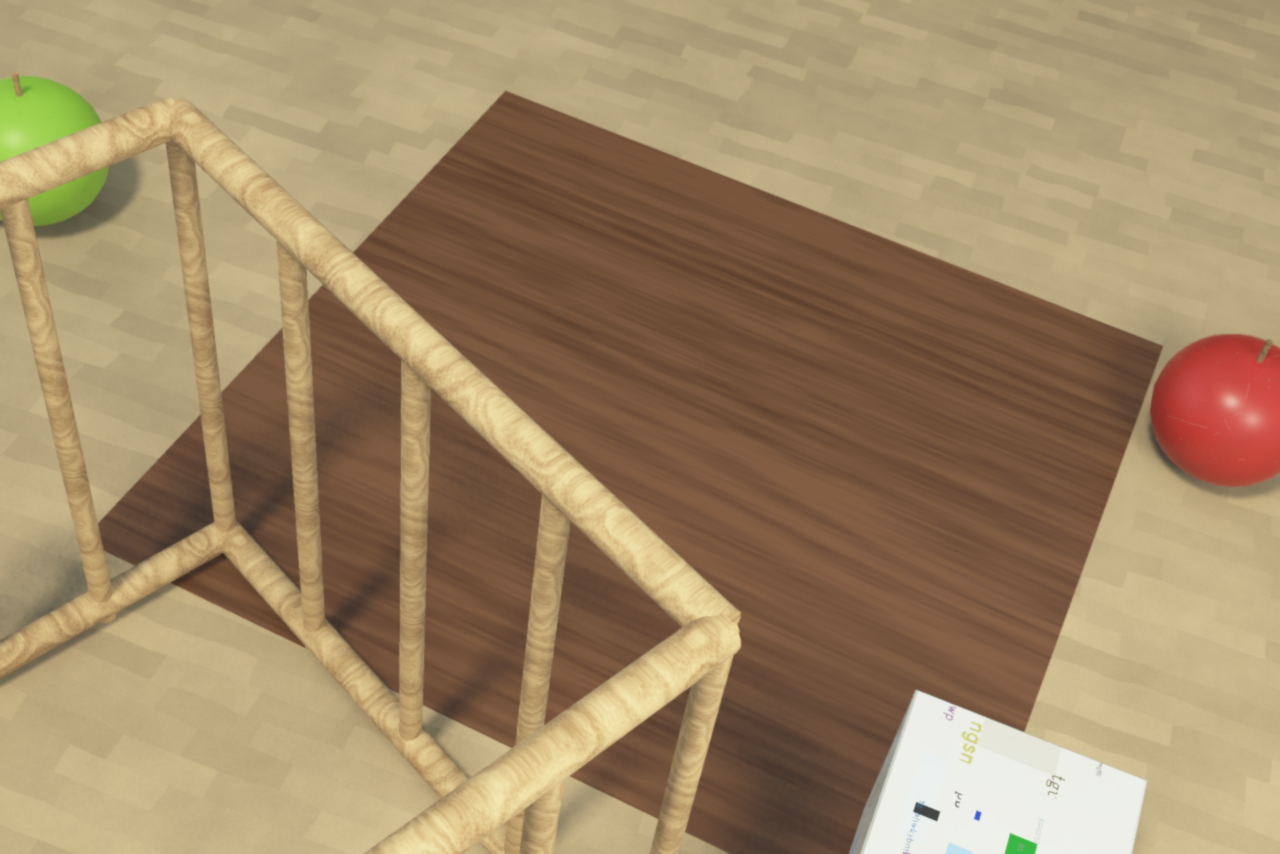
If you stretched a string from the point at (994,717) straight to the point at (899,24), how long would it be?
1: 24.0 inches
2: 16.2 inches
2
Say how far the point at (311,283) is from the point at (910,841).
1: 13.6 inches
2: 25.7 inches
1
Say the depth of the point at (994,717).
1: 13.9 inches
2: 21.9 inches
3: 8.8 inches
2
